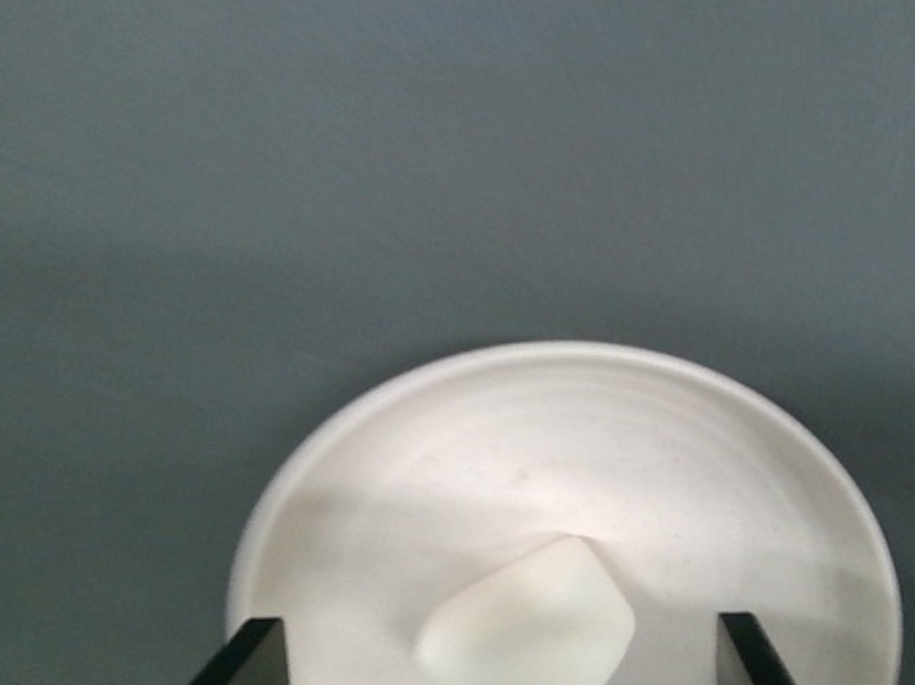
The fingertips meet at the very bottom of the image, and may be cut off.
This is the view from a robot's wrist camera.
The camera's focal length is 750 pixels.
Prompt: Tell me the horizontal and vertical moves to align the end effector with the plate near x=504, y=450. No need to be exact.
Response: Roughly 0 cm to the left and 4 cm up.

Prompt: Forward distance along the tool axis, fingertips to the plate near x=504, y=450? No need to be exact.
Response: Roughly 7 cm ahead of the tips.

